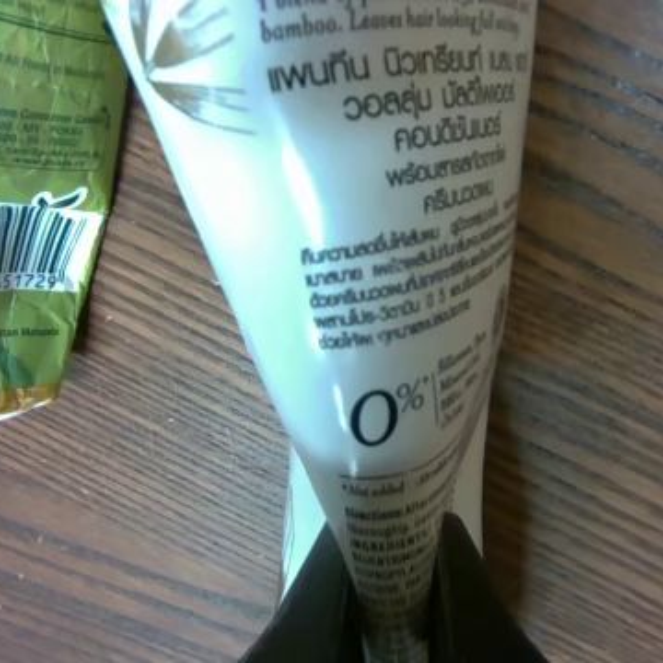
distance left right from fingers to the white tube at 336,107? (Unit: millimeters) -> left: 5
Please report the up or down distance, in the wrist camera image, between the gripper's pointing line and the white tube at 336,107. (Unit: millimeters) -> up: 67
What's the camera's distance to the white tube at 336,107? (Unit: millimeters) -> 55
